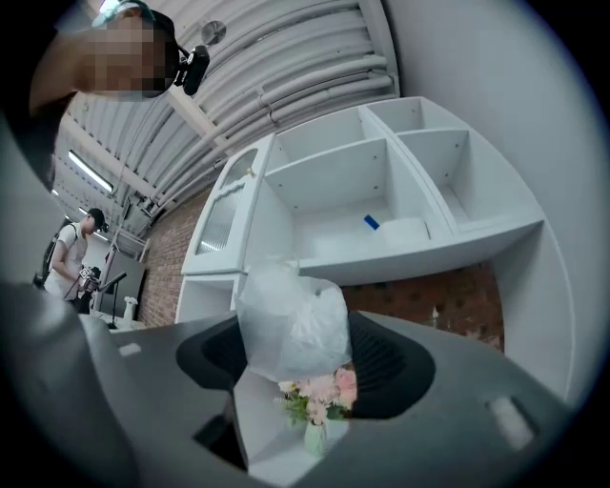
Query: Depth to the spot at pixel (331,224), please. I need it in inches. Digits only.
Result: 21.4
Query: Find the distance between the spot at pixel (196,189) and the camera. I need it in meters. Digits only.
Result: 1.695
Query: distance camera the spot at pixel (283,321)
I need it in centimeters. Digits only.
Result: 7.0
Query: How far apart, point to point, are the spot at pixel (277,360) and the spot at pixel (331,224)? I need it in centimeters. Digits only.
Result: 50.8
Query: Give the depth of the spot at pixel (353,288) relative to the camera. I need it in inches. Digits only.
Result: 18.8
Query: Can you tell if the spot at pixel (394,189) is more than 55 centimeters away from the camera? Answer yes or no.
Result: no
